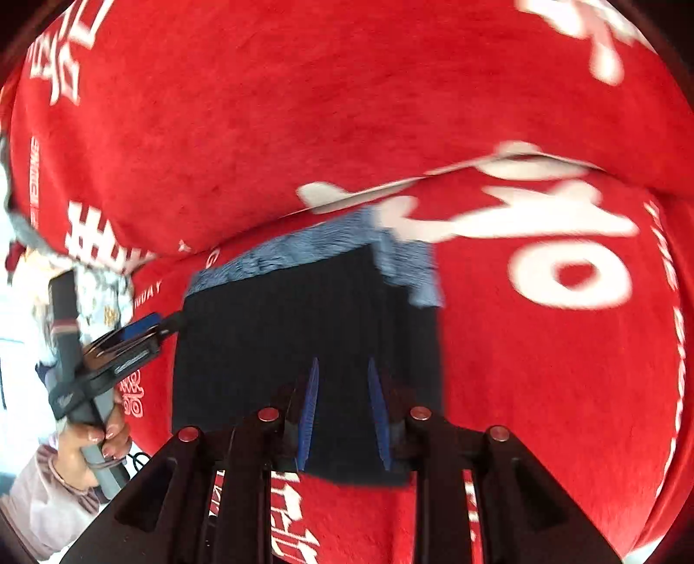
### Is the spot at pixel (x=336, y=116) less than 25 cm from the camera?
Yes

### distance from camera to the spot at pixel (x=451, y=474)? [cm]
About 5.1 cm

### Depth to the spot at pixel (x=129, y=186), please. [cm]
About 24.5 cm

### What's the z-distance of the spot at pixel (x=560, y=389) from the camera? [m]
About 0.144 m

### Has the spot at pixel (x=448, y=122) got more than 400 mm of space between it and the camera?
No

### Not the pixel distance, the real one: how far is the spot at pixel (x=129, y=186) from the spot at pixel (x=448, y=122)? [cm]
About 36.8 cm

